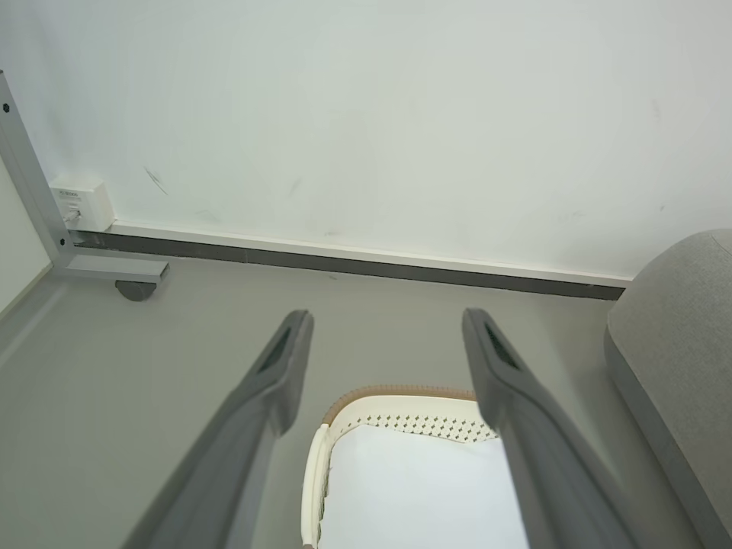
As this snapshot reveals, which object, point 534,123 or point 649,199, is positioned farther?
point 649,199

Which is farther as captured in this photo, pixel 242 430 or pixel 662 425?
pixel 662 425

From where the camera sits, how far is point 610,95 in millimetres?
624

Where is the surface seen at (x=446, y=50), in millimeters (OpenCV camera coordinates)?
(128, -356, 594)

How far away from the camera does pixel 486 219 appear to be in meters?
0.775

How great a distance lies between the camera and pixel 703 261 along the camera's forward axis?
1.638 ft

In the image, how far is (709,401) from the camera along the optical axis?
1.443 ft

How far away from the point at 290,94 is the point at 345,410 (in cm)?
51.8

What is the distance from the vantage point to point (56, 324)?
0.653 metres

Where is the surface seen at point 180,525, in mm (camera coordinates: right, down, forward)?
(-27, 36, 52)

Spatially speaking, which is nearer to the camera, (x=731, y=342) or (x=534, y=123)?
(x=731, y=342)

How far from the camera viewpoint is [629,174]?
70.8cm

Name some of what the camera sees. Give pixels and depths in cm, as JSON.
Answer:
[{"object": "basket", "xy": [416, 403], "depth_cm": 45.9}]

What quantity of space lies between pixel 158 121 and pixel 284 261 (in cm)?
34.8

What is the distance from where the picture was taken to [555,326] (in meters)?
0.804

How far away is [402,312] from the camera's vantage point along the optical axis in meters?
0.783

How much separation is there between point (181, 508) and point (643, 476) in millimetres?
740

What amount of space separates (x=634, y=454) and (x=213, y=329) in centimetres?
76.1
